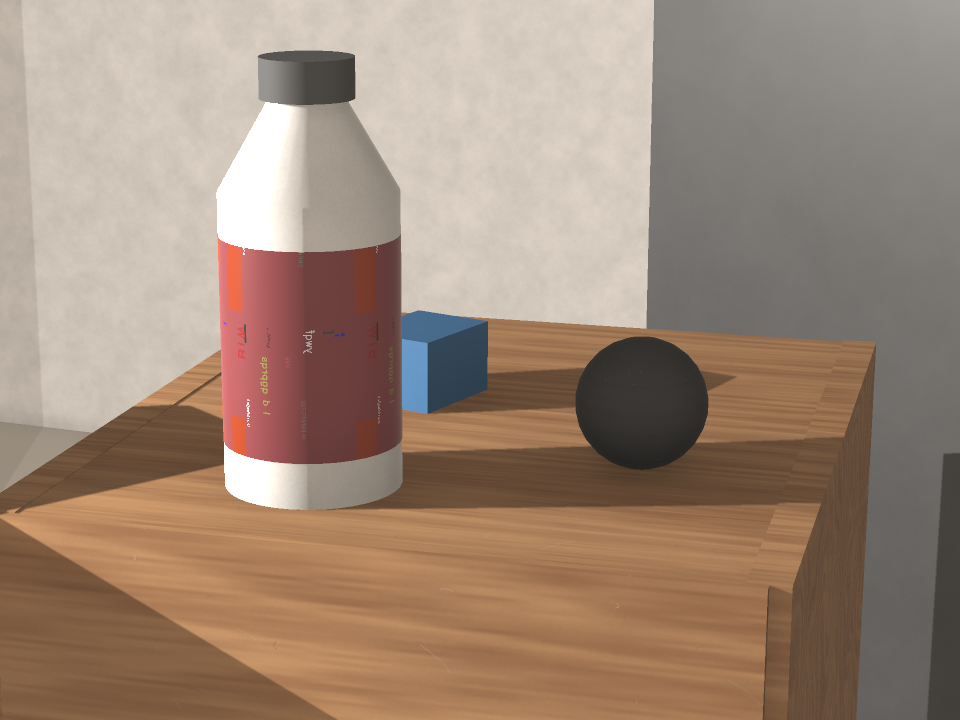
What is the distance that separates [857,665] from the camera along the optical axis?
889 mm

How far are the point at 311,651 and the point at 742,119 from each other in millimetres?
568

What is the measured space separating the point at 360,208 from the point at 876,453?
0.53 metres

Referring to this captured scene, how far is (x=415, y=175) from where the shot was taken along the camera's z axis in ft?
13.34

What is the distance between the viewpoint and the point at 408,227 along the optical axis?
409.8 centimetres

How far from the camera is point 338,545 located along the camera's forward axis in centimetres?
62.8

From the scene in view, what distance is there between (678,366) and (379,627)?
0.13 metres

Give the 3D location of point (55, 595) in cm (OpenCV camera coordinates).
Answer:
(-13.2, 7.3, 65.5)

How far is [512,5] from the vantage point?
391.6 centimetres

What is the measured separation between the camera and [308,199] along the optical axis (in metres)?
0.64

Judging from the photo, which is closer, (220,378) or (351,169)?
(351,169)

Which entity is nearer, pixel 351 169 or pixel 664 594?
pixel 664 594

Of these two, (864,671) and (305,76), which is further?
(864,671)

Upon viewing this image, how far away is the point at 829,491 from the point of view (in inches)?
27.27

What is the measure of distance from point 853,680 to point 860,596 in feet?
0.11

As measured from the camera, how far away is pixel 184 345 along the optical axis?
433.9cm

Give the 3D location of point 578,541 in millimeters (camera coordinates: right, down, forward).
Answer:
(29, 54, 632)
